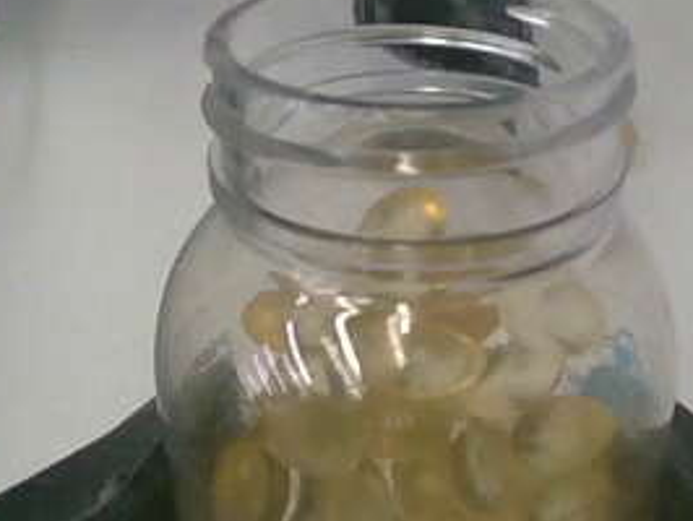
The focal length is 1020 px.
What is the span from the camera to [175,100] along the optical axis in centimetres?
53.1

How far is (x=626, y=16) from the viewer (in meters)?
0.522

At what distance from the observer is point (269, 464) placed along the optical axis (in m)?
0.086

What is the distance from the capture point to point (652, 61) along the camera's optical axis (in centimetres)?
50.4

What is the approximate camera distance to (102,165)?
0.513 metres

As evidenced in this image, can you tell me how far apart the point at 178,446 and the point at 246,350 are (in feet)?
0.058

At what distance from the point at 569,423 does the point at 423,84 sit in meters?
0.038

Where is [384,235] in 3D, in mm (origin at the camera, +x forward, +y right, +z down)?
(80, 3, -2)

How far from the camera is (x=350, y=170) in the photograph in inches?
3.15

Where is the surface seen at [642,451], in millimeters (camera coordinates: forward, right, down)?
(94, 28, 18)

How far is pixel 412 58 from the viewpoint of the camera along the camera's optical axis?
0.103 meters

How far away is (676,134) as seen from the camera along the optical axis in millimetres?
477

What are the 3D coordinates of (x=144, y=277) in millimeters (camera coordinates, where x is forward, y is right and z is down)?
(474, -91, 8)

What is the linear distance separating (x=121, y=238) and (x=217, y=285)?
1.338ft

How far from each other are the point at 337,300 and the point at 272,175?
0.039 ft

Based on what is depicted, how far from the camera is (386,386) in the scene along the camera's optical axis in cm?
7.9
